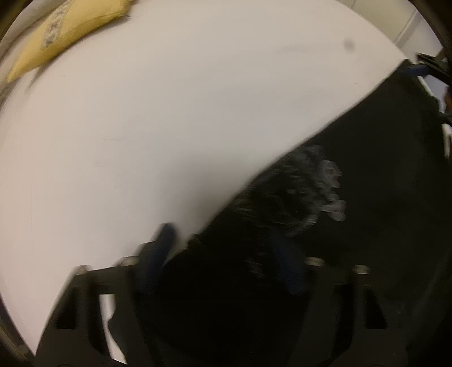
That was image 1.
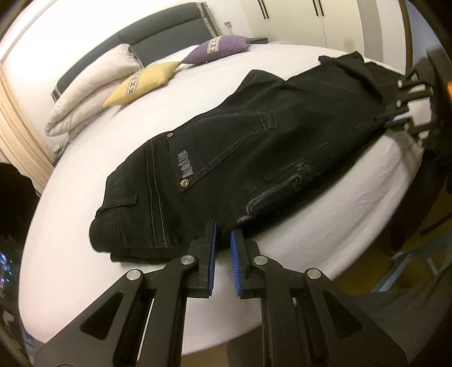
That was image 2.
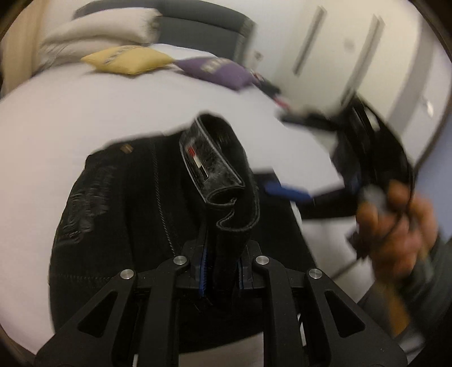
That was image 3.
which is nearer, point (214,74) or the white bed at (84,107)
The white bed at (84,107).
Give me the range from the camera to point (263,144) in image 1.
Approx. 18.9 centimeters.
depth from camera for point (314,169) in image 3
Approx. 52.5 centimeters.
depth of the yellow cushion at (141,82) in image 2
Approx. 74.4 centimeters.
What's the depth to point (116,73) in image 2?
Approx. 96.9 centimeters.
